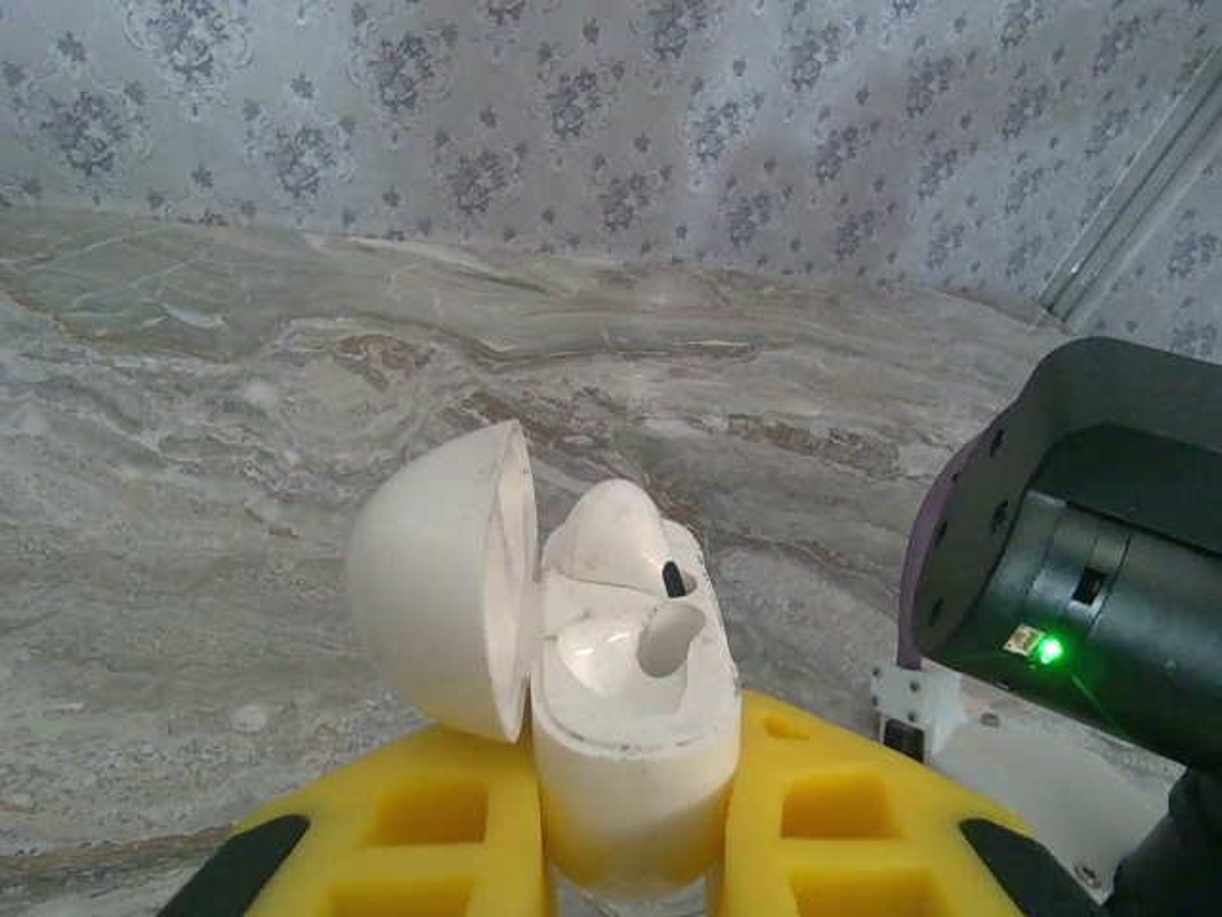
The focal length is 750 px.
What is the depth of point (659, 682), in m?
0.074
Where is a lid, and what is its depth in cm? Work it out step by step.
Location: (443, 545)
Opposite edges: (345, 588), (532, 579)
Size in the image = √((532 - 345)² + (588 - 579)²) = 187 px
Physical size ≈ 1.9 cm
Depth = focal length × physical size / size in the image = 750 × 1.9 / 187 = 7.6 cm
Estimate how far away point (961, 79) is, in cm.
59.8
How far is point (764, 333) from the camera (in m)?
0.558
